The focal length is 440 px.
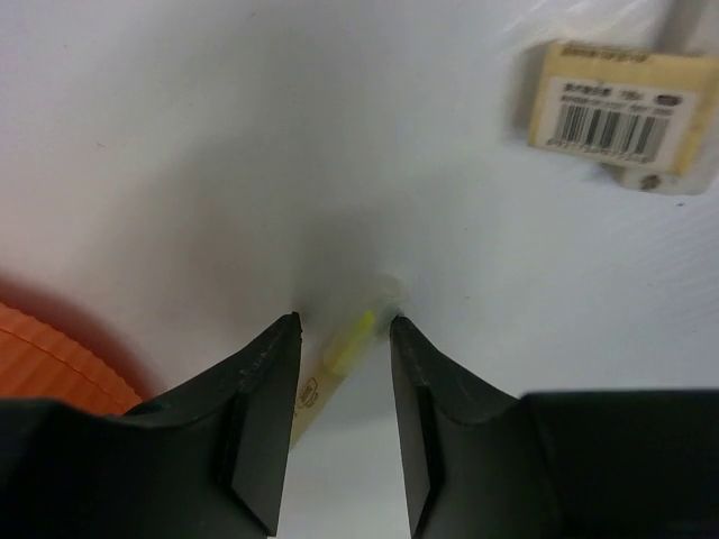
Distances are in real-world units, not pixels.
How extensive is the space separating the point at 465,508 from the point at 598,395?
0.104ft

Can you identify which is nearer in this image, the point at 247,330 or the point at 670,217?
the point at 670,217

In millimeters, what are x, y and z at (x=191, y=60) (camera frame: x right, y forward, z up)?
(-43, 108, 52)

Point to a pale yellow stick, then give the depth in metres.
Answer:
(345, 350), 0.156 metres

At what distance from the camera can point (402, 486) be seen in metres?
0.204

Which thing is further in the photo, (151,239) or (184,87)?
(151,239)

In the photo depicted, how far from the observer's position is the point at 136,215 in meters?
0.135

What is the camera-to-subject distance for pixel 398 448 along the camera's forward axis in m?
0.188

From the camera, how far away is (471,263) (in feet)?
0.435

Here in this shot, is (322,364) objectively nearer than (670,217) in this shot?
No

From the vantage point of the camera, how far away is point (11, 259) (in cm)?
14.9

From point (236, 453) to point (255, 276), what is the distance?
0.249ft

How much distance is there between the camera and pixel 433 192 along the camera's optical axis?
0.121 metres

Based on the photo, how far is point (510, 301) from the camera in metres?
0.139

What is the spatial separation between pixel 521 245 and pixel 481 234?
12 millimetres

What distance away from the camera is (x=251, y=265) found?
0.141 m

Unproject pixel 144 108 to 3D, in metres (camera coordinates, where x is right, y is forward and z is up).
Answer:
(-0.058, 0.116, 0.043)

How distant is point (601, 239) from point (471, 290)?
39mm
